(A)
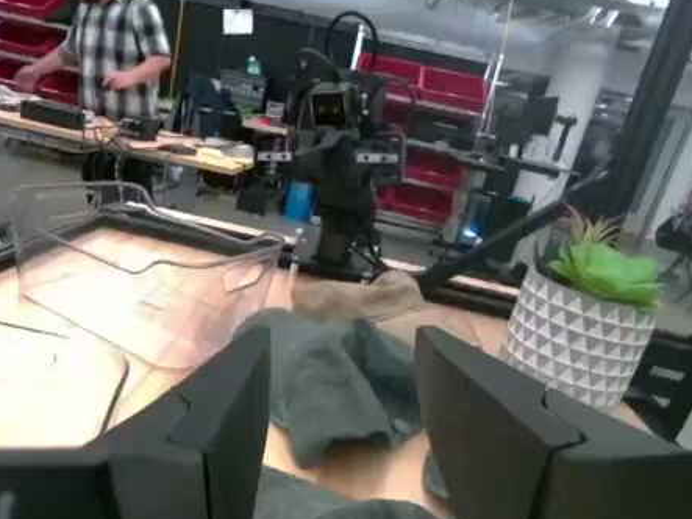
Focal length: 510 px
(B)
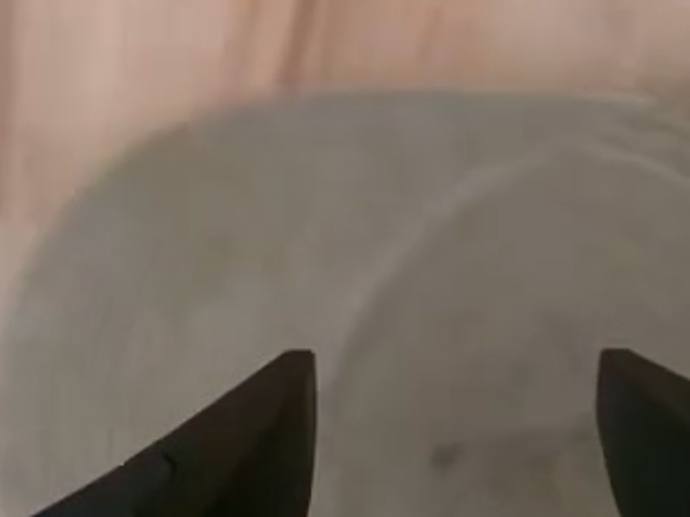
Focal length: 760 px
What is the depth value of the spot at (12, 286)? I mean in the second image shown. approx. 0.20 meters
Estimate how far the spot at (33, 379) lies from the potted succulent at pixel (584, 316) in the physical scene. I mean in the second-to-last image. approx. 0.50 meters
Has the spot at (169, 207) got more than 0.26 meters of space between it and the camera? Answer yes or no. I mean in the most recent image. no
